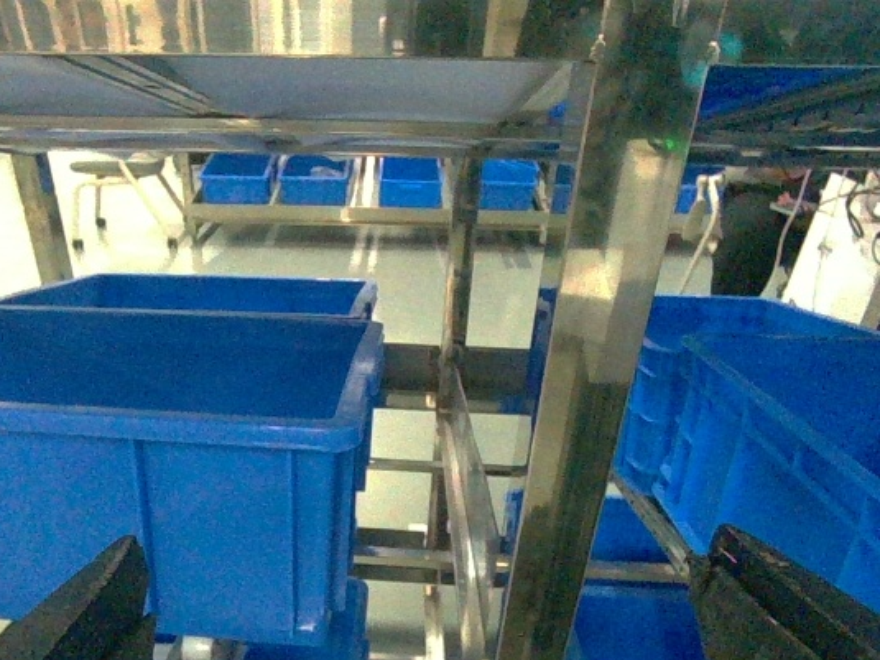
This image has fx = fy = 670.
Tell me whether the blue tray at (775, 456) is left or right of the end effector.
right
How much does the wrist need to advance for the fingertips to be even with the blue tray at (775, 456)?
30 cm
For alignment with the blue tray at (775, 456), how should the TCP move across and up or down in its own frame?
27 cm to the right and 19 cm down
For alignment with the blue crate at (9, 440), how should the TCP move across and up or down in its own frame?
24 cm to the left and 16 cm down
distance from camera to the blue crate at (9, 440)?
42 cm
